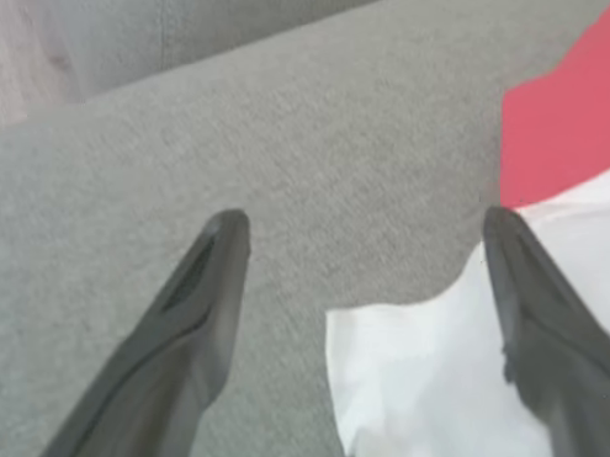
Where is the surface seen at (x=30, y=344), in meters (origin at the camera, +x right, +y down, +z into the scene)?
(-0.069, 0.029, 0.160)

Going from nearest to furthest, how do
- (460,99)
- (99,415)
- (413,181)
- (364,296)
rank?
1. (99,415)
2. (364,296)
3. (413,181)
4. (460,99)

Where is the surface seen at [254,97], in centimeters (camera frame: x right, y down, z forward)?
(-1.8, -4.8, 22.2)

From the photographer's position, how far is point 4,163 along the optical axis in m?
0.211

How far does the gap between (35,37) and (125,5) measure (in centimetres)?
55.4

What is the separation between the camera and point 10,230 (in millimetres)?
188

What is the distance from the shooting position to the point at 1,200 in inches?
7.78

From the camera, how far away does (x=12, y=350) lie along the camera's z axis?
160 mm

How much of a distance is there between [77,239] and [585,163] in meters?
0.143

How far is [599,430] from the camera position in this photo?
2.61 inches

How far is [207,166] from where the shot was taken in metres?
0.198

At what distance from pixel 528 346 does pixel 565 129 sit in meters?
0.094

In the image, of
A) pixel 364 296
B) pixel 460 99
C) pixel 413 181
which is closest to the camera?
pixel 364 296

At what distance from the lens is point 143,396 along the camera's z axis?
0.241 ft

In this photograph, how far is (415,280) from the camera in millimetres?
160

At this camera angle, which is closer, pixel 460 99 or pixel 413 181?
pixel 413 181

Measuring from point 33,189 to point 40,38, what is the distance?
2.468 ft

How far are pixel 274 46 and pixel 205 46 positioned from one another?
136 millimetres

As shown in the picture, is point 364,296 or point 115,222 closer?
point 364,296

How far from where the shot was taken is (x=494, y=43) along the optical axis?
23.2 centimetres

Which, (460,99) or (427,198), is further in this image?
(460,99)

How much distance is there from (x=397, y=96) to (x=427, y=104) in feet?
0.038

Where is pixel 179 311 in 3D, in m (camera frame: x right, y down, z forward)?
(-0.017, 0.011, 0.085)
